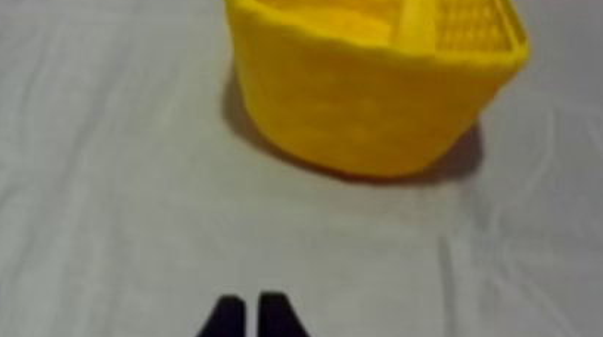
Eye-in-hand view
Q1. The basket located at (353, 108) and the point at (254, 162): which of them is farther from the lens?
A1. the point at (254, 162)

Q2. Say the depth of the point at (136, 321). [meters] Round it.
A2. 0.27m

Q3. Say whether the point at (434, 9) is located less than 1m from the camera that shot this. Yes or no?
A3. yes

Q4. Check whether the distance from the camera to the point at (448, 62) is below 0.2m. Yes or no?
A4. no

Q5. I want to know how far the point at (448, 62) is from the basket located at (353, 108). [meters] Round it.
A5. 0.06m

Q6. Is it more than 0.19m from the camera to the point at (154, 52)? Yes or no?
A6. yes

